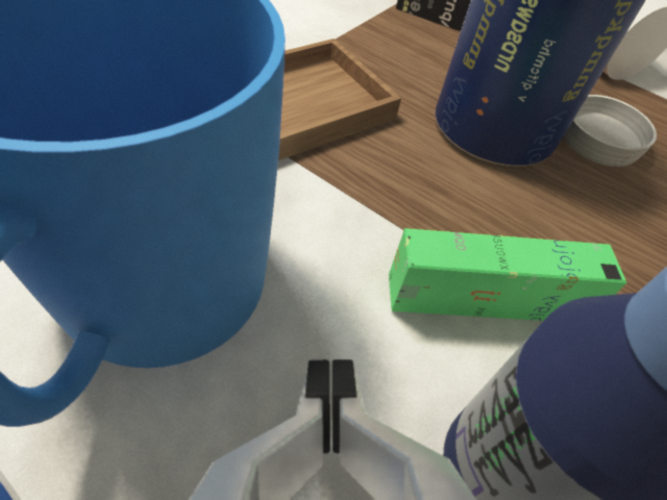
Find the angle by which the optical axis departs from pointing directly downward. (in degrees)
38
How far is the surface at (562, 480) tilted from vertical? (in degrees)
0
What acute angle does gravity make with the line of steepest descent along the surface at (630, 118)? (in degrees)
6
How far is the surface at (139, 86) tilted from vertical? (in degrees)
3
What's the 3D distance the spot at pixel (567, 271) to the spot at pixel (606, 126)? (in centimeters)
16.4
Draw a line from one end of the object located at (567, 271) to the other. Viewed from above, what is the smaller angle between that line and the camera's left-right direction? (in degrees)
0
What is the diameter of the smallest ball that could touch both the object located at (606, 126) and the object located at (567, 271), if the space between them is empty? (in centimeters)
10.0
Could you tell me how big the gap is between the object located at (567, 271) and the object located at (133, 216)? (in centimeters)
5.2
